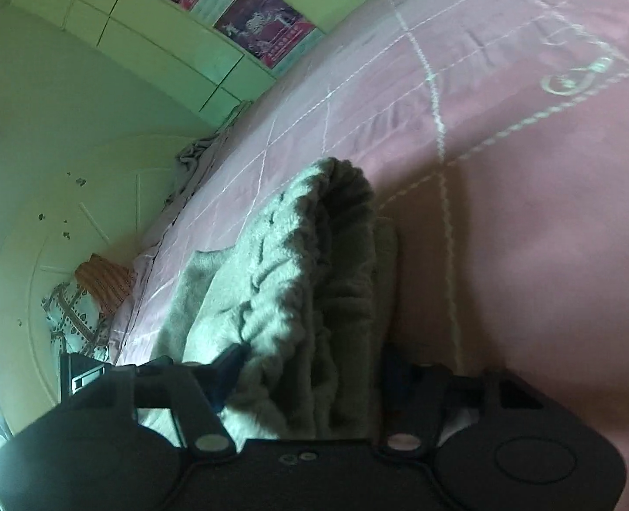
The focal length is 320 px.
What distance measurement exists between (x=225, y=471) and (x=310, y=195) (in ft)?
0.36

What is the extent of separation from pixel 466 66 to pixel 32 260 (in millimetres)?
1530

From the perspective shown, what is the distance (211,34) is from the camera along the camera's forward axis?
1.52 m

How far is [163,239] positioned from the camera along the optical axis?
1.04 meters

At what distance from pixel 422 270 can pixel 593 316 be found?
82 mm

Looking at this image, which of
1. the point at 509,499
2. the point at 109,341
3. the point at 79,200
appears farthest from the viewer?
the point at 79,200

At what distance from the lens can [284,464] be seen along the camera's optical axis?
51 millimetres

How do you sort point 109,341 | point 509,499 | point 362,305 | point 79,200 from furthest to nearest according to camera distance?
point 79,200 > point 109,341 > point 362,305 > point 509,499

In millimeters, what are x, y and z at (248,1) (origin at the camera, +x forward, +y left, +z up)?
(1358, 352, 1399)

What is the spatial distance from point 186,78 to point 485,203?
217.7cm

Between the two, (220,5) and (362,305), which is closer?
(362,305)

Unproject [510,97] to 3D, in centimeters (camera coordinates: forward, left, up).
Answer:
(15.2, -11.5, 9.6)

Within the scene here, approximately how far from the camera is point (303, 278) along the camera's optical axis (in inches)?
4.71

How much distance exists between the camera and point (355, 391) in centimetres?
11.1

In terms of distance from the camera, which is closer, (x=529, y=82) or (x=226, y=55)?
(x=529, y=82)

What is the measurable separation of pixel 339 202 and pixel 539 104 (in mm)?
125

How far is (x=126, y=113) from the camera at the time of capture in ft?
5.18

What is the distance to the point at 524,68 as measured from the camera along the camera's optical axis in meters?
0.15

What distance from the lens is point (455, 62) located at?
0.719 ft

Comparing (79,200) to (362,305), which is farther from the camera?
(79,200)

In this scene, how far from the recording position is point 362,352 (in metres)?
0.12

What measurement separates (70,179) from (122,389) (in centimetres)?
166.9

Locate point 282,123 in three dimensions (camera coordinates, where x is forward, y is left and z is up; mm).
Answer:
(546, 56, 235)
